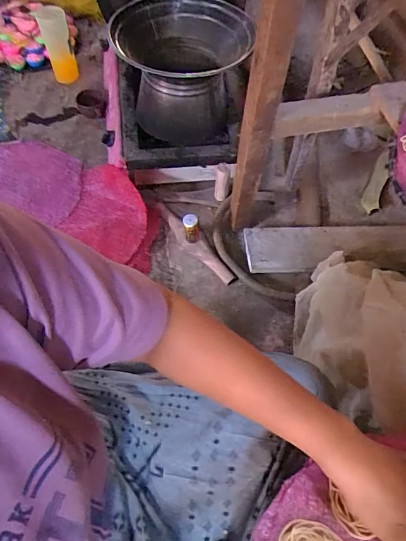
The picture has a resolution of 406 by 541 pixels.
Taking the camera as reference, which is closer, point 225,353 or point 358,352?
point 225,353

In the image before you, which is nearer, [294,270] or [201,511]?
[201,511]

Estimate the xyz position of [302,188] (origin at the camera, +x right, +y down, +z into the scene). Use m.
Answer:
(0.278, -0.231, 1.144)

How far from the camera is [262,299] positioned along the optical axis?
0.96 metres

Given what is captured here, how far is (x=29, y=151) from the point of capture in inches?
47.24

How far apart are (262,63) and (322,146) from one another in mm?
700

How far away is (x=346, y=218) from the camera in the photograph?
1154mm

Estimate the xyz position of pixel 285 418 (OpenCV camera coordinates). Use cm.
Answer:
(7.6, 13.8, 37.9)

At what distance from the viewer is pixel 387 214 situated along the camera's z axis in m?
1.13

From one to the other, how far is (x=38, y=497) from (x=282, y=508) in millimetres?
238

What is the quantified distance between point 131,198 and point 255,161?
345 mm

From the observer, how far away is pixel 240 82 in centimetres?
133.6

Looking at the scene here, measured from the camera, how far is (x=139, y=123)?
107.7 centimetres

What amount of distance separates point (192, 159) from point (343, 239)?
0.45 metres

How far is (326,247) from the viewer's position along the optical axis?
3.472ft

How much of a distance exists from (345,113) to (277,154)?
0.35 meters

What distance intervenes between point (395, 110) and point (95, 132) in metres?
0.81

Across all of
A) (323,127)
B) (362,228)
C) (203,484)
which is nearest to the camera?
(203,484)

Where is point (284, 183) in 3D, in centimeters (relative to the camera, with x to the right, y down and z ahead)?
(23.4, -25.1, 117.3)

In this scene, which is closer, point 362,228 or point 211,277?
point 211,277

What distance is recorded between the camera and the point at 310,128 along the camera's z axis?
31.85 inches

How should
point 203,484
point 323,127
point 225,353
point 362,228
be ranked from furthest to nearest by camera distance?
point 362,228
point 323,127
point 203,484
point 225,353

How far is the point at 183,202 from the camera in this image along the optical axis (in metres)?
1.10
